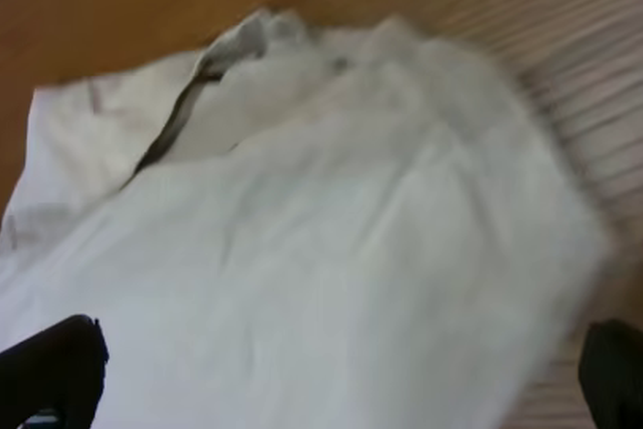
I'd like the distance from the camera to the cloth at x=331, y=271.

~0.203m

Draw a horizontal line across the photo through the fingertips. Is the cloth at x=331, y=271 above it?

Yes

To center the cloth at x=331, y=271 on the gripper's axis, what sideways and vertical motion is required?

Left by 0.005m and down by 0.055m

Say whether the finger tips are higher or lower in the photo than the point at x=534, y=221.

Lower

